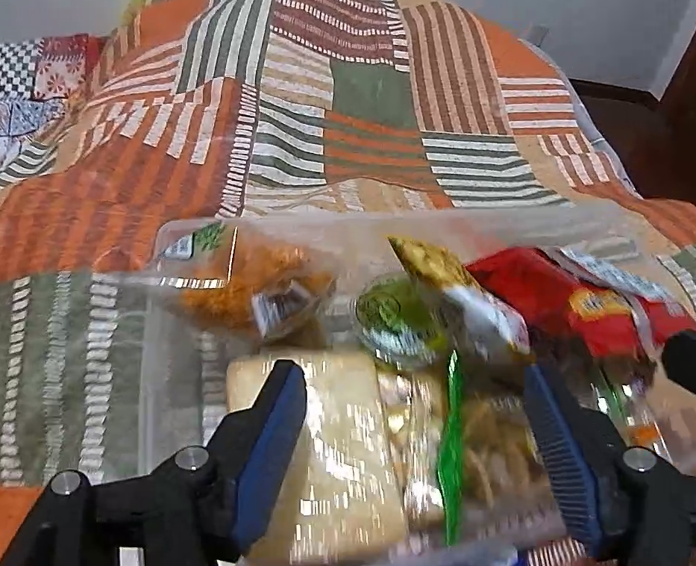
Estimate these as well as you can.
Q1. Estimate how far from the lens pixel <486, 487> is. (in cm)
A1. In this image, the depth of pixel <486, 487> is roughly 17.1 centimeters.

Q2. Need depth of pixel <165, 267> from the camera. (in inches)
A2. Measured from the camera, pixel <165, 267> is 6.8 inches away.

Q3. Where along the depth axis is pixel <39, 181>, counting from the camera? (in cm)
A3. From the lens, pixel <39, 181> is about 28.7 centimeters away.

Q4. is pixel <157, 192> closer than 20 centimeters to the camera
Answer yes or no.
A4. no

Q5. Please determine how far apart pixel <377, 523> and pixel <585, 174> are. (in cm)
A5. The distance of pixel <377, 523> from pixel <585, 174> is about 48.2 centimeters.

